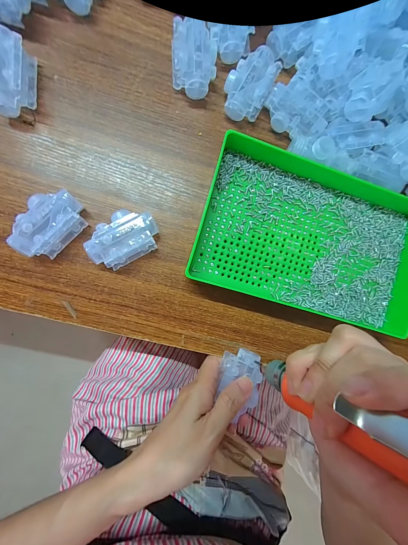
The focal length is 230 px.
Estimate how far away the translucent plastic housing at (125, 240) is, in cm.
22.8
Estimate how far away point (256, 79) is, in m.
0.229
